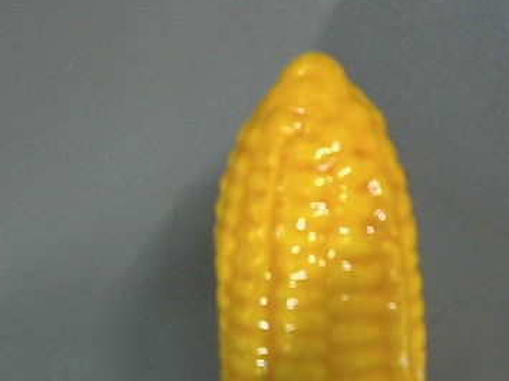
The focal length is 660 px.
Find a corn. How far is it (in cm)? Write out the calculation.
Location: (320, 307)
Edge pixels: (218, 284), (420, 278)
Size in the image = √((420 − 218)² + (284 − 278)²) = 202 px
True size ≈ 4.0 cm
Distance = focal length × true size ÷ size in the image = 660 × 4.0 ÷ 202 = 13.1 cm
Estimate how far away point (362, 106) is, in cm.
13.7
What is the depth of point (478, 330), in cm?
19.1
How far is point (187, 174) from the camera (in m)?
0.198
